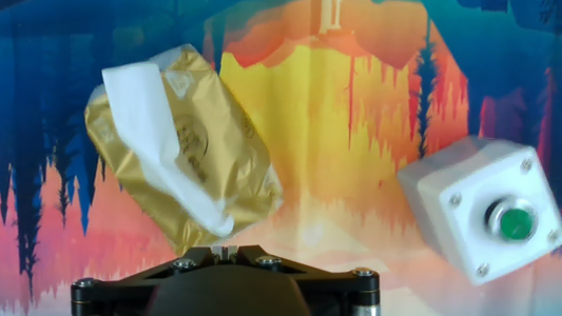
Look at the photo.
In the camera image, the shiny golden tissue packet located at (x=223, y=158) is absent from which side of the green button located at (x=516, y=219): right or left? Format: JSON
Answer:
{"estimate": "right"}
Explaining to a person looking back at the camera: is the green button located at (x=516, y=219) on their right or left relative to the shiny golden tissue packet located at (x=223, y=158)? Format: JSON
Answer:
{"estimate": "left"}
